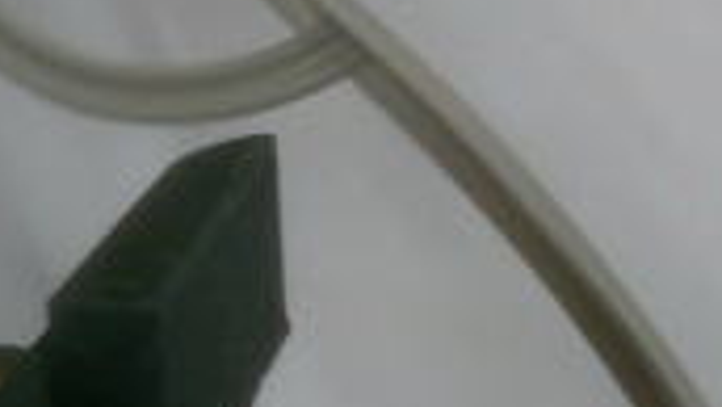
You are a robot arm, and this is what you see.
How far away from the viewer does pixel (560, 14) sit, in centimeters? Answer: 32.7 centimeters.
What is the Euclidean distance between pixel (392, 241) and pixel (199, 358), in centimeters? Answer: 19.0 centimeters.
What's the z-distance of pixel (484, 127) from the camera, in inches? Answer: 11.4 inches.
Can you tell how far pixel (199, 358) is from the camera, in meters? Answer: 0.078 meters.
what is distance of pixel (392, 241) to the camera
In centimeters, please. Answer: 26.7 centimeters.
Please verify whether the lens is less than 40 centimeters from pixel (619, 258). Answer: Yep.
